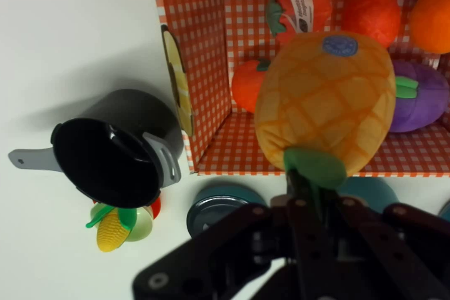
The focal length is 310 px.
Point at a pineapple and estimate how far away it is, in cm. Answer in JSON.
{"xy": [325, 100], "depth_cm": 15.1}
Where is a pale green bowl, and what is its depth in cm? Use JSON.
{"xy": [141, 228], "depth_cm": 40.6}
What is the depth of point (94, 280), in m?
0.549
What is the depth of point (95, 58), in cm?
34.0
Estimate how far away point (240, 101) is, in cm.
30.0
